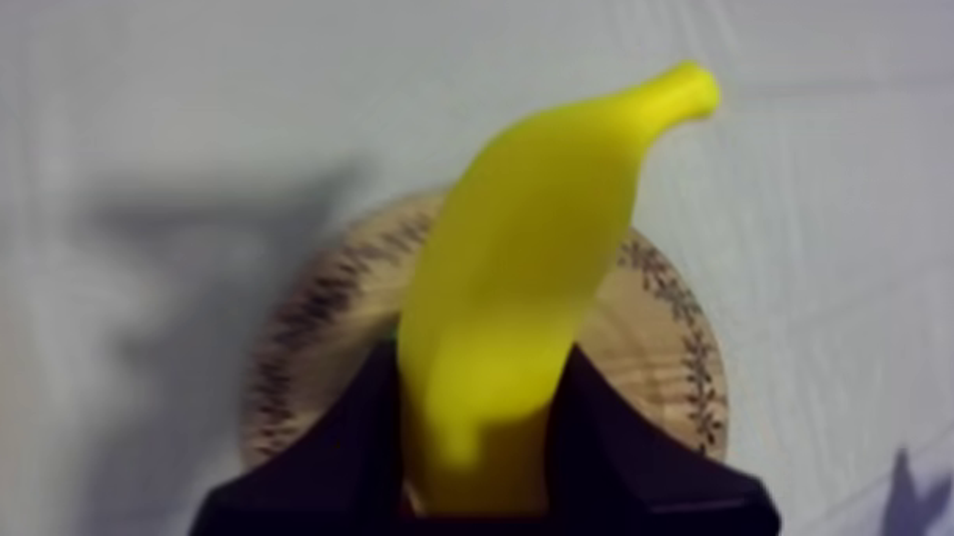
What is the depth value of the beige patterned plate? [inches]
15.8
